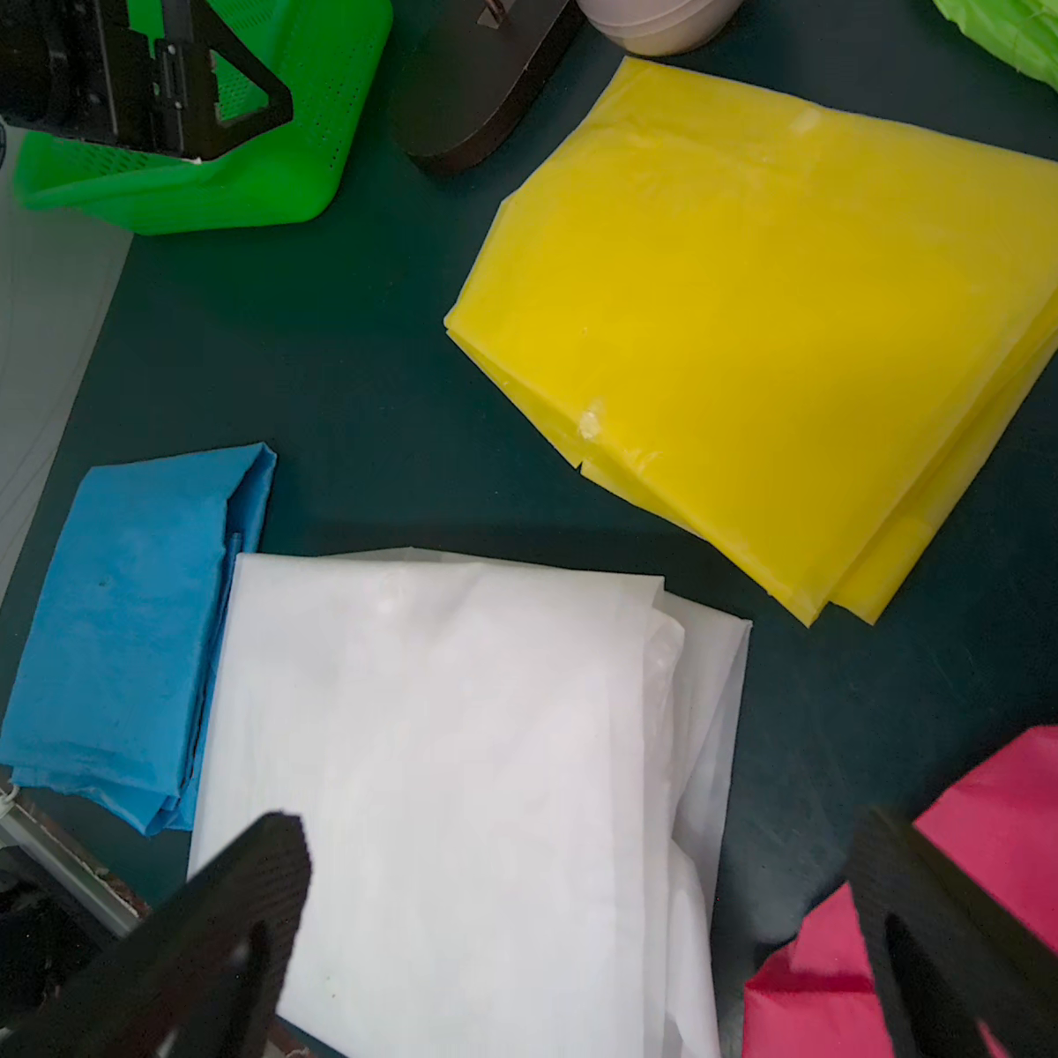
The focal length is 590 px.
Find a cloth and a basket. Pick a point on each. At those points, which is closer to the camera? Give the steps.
Cloth: at (775, 295), depth ≈ 26.6 cm
Basket: at (316, 41), depth ≈ 42.8 cm
Compare the depths: 26.6 < 42.8
Closer to the camera: cloth
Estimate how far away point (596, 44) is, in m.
0.388
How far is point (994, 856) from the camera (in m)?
0.200
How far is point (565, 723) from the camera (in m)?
0.231
